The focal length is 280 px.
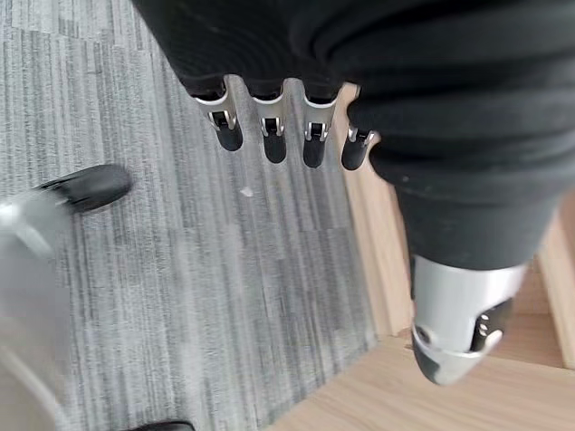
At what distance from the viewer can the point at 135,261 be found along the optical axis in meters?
0.545

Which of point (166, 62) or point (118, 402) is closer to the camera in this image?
point (118, 402)

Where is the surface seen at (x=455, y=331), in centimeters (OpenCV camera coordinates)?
(4.3, 2.9, 7.0)

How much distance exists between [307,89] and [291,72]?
6.2 cm

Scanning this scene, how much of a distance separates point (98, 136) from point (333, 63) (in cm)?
62.9

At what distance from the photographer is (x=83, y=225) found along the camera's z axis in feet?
1.700

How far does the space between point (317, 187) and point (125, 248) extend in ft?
1.618

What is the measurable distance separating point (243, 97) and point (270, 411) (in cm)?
74.7

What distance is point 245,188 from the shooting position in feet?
2.274

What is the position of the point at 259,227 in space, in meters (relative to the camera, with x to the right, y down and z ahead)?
(-0.068, 0.030, 0.689)

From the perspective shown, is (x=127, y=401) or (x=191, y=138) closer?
(x=127, y=401)

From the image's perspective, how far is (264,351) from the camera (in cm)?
63.2

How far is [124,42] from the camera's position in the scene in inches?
24.40

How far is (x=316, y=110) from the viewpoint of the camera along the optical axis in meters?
0.154

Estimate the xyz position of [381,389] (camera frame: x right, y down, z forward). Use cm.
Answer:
(19.3, 35.8, 56.1)

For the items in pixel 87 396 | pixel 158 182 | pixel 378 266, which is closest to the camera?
pixel 87 396

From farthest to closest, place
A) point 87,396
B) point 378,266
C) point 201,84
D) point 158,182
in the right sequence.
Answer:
1. point 378,266
2. point 158,182
3. point 87,396
4. point 201,84

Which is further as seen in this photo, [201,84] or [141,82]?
[141,82]

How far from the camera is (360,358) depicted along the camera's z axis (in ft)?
2.311

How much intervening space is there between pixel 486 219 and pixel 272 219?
662 millimetres

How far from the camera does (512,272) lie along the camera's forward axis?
6.0 cm

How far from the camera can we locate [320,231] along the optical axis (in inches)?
30.82

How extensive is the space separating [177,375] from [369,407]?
0.374 metres
